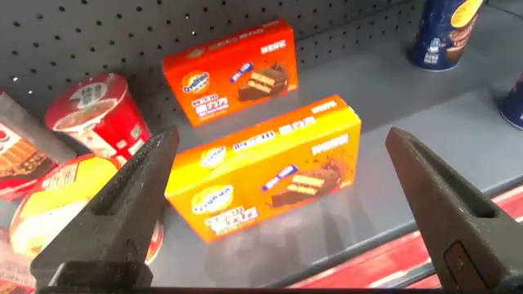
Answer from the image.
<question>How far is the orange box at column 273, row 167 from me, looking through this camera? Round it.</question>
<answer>It's 23 cm away.</answer>
